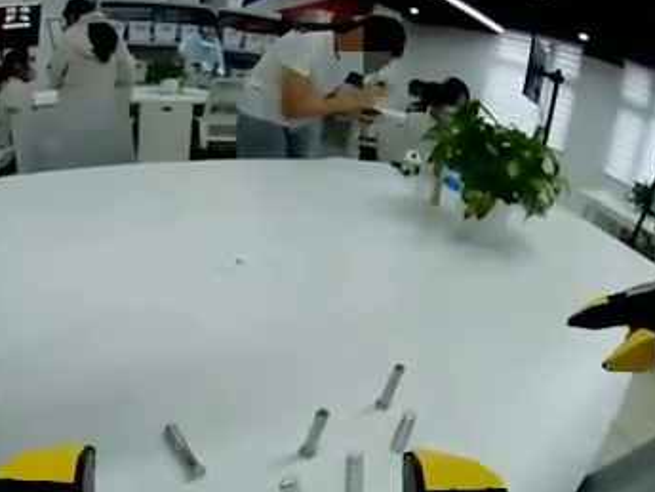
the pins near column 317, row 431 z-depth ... 32.7 centimeters.
